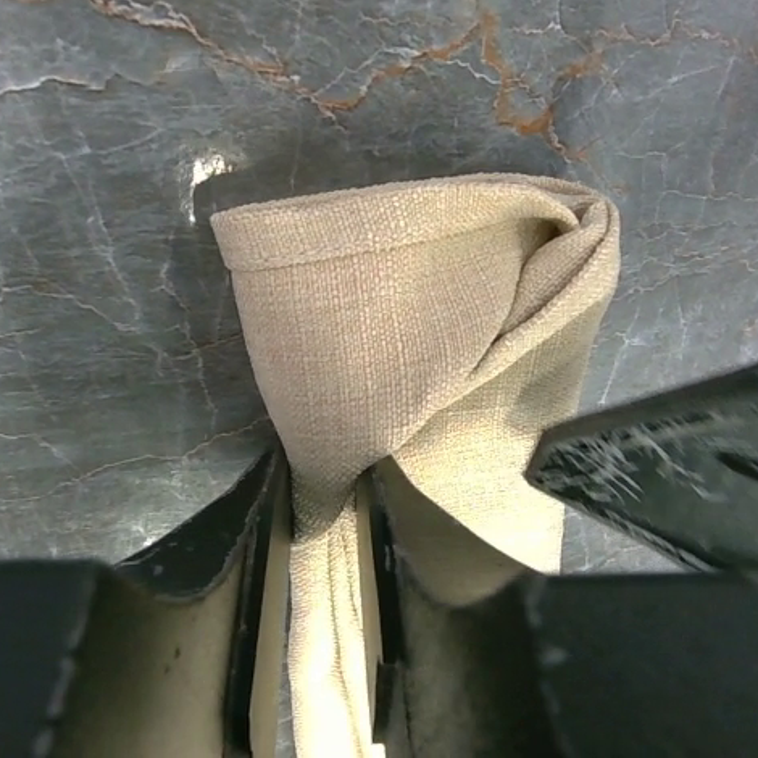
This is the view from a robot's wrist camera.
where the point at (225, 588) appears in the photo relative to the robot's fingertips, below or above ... below
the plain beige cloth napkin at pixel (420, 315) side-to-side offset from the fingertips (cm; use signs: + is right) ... 2
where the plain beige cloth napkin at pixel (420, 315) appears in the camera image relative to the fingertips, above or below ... above
